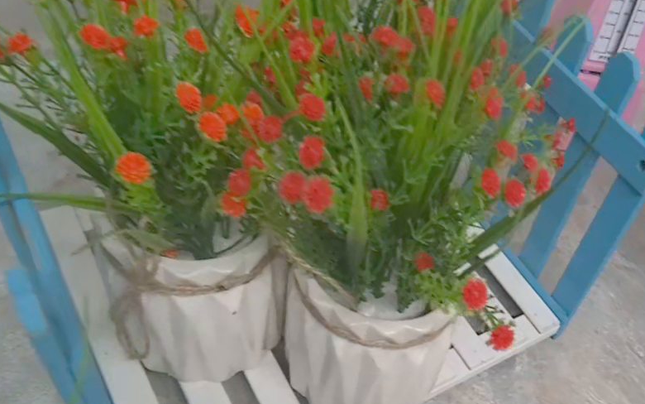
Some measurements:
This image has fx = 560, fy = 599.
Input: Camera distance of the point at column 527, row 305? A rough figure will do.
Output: 347 mm
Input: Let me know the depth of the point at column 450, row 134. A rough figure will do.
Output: 196 mm
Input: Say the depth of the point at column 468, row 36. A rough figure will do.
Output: 247 mm
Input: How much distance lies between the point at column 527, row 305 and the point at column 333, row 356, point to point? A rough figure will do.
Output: 159 mm
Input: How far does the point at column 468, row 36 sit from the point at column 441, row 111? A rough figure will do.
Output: 64 mm
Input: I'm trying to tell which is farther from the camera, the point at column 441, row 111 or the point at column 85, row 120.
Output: the point at column 85, row 120
